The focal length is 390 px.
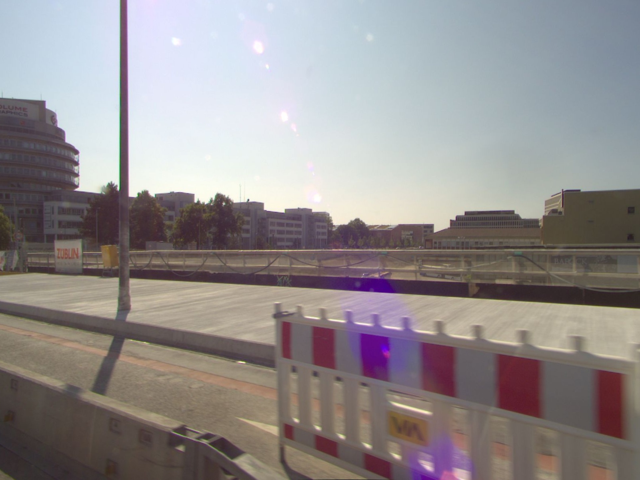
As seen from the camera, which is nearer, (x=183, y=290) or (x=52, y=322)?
(x=52, y=322)

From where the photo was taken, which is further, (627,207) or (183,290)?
(627,207)

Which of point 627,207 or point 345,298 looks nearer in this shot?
point 345,298

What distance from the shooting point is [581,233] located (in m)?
75.2

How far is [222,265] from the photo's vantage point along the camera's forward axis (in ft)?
49.9

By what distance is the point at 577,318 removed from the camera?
6.59m

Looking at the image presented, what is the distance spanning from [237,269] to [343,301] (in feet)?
21.1

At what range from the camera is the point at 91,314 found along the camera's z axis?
334 inches

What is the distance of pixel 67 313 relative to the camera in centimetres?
910

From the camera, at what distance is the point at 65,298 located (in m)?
11.2

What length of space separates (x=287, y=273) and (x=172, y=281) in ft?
15.9

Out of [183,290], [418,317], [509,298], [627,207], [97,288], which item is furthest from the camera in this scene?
[627,207]

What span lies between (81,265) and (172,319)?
17.2 m

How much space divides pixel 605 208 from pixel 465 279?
82183mm

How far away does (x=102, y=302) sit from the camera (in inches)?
401

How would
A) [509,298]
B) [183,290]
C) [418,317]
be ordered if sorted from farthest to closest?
[183,290] → [509,298] → [418,317]

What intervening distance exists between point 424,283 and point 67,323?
8.49 metres

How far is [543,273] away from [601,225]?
269 ft

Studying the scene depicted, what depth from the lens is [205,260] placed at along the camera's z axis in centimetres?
1573

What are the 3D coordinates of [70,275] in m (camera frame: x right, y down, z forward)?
(-11.93, 1.65, 19.64)

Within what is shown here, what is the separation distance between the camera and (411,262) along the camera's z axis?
10.6 m

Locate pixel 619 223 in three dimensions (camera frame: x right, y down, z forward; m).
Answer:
(57.64, -3.11, 72.07)

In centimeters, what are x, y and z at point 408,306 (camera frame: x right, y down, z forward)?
(192, 138, 836)
